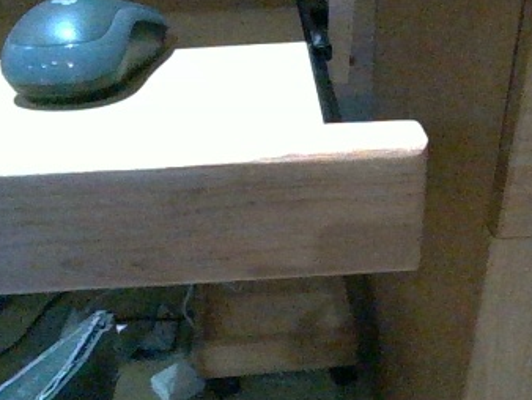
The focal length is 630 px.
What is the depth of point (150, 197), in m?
0.206
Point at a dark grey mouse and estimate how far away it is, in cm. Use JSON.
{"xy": [76, 46], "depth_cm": 26.2}
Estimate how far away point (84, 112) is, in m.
0.258
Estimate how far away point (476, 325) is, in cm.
47.9
